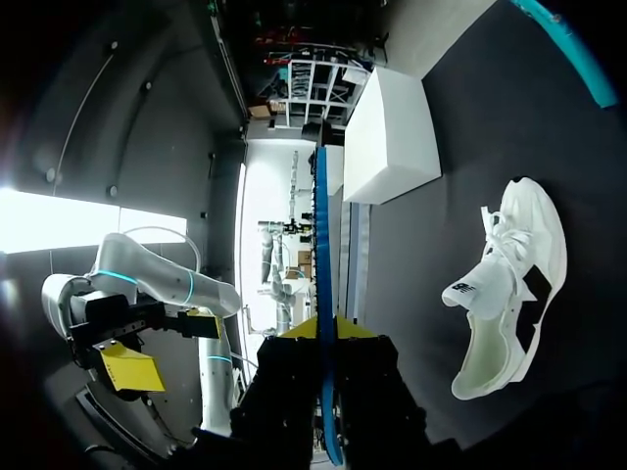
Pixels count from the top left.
the spot at 313,129 or the spot at 425,255 nearer camera:
the spot at 425,255
camera range to the spot at 196,186:
12 feet
the spot at 273,144/the spot at 454,347 closer to camera:
the spot at 454,347
